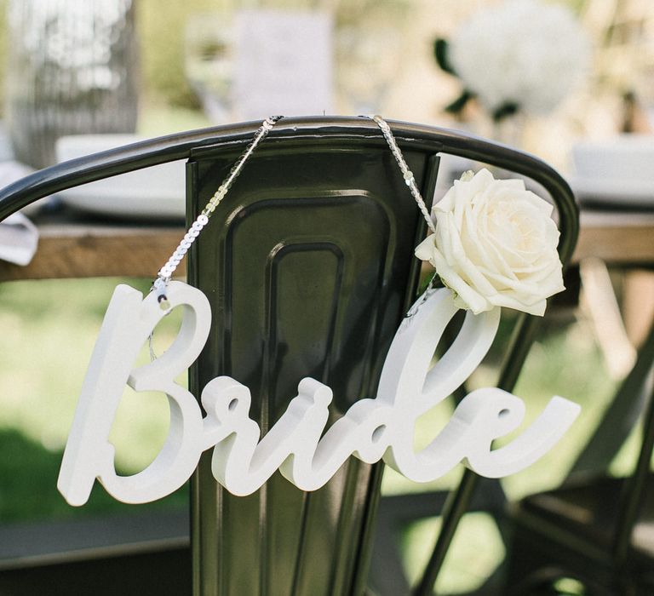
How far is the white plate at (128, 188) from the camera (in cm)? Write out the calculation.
Edges: (56, 162), (185, 162)
Physical span ≈ 12.6 cm
Apparent span = 185 - 56 = 129 px
Focal length ≈ 750 px
Depth = focal length · physical span / apparent span = 750 · 12.6 / 129 = 73.3 cm
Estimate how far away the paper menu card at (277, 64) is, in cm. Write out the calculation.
Edges: (284, 10), (284, 116)
Physical span ≈ 18.3 cm
Apparent span = 116 - 10 = 106 px
Depth = focal length · physical span / apparent span = 750 · 18.3 / 106 = 129.5 cm
